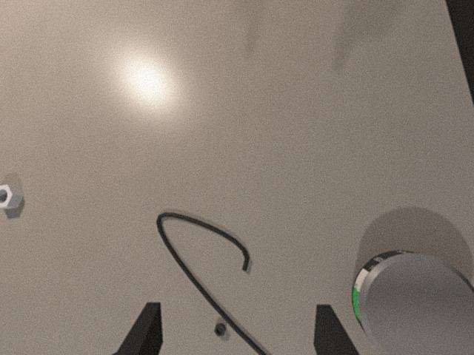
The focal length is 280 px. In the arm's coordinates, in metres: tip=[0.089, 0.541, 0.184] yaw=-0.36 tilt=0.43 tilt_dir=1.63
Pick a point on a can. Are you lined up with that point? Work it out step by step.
Can: pixel (414, 305)
Spot straight below the gripper: (268, 268)
Error right in the image: about 0.110 m
Error up in the image: about -0.017 m
Image right, in the arm's axes = (cos(yaw), sin(yaw)) = (cos(-0.36), sin(-0.36)) = (0.936, -0.352)
Image up, in the arm's axes = (-sin(yaw), cos(yaw)) = (0.352, 0.936)
Move = error right * image right + error up * image up = 0.110 * (0.936, -0.352) + (-0.017) * (0.352, 0.936) = (0.097, -0.055) m
New position = tip + move = (0.089, 0.541) + (0.097, -0.055) = (0.186, 0.486) m
Length of the move = sqrt(0.097^2 + (-0.055)^2) = 0.112 m
Lined up (within 0.02 m)? 0.112 >= 0.02, so no
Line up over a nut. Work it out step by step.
Nut: pixel (218, 332)
Spot straight below the gripper: (268, 268)
Error right in the image: about -0.047 m
Error up in the image: about -0.059 m
Image right, in the arm's axes = (cos(yaw), sin(yaw)) = (cos(-0.36), sin(-0.36)) = (0.936, -0.352)
Image up, in the arm's axes = (-sin(yaw), cos(yaw)) = (0.352, 0.936)
Move = error right * image right + error up * image up = -0.047 * (0.936, -0.352) + (-0.059) * (0.352, 0.936) = (-0.065, -0.039) m
New position = tip + move = (0.089, 0.541) + (-0.065, -0.039) = (0.024, 0.502) m
Length of the move = sqrt((-0.065)^2 + (-0.039)^2) = 0.076 m
Lined up already (within 0.02 m)? 0.076 >= 0.02, so no
